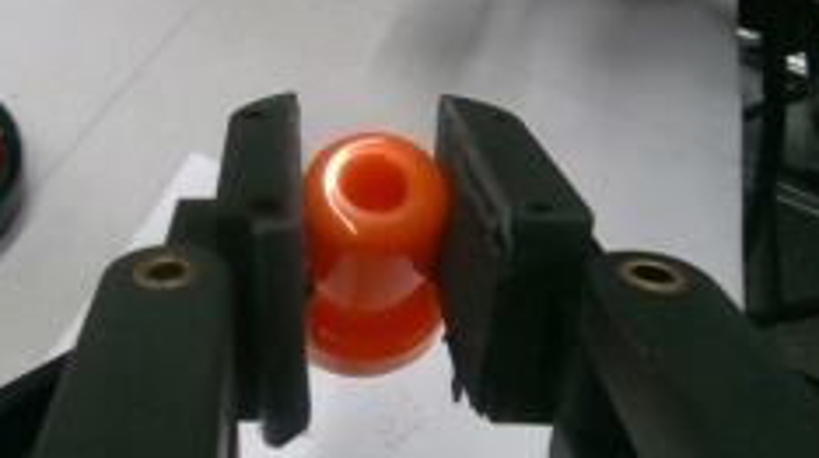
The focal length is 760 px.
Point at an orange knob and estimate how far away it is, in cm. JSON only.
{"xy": [372, 180], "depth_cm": 10.1}
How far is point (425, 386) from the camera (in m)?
0.191
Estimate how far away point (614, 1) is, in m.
0.323
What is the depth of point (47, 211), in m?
0.200
